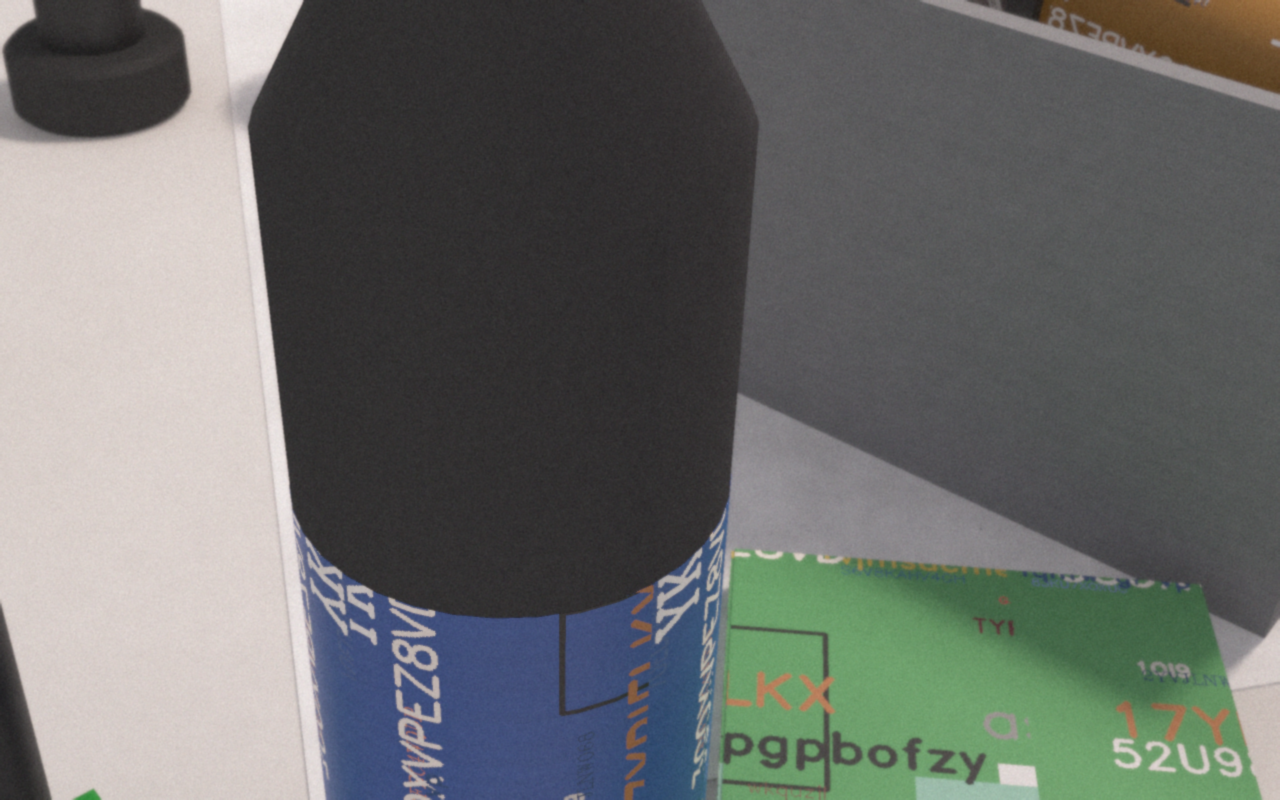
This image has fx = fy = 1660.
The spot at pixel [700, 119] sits 10.5 inches from the camera.
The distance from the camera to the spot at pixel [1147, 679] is 19.1 inches.
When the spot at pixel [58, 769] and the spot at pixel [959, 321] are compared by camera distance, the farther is the spot at pixel [959, 321].
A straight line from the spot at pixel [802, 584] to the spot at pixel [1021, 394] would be 3.9 inches long.
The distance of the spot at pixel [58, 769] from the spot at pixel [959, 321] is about 12.1 inches.
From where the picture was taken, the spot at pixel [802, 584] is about 20.3 inches away.
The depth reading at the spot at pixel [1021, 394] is 21.4 inches.
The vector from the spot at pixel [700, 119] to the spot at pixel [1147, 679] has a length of 11.4 inches.
